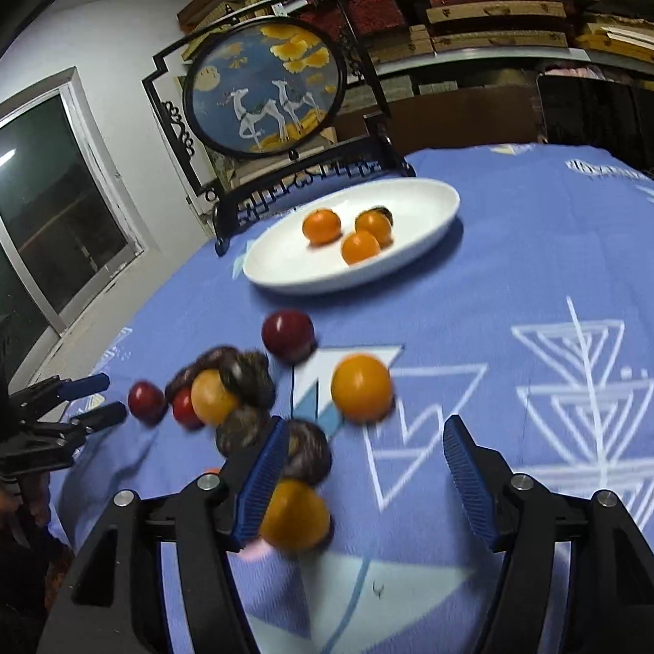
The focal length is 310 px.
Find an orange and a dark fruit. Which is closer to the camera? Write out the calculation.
Orange: pixel (360, 380), depth: about 16.7 cm
Dark fruit: pixel (288, 332), depth: about 22.0 cm
Depths: 16.7 < 22.0
Answer: orange
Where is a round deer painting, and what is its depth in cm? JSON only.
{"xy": [265, 85], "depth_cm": 39.4}
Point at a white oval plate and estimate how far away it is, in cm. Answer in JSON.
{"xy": [282, 262], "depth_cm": 36.3}
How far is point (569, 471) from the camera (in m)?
0.12
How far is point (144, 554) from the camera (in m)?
0.05
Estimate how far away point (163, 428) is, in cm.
22.6
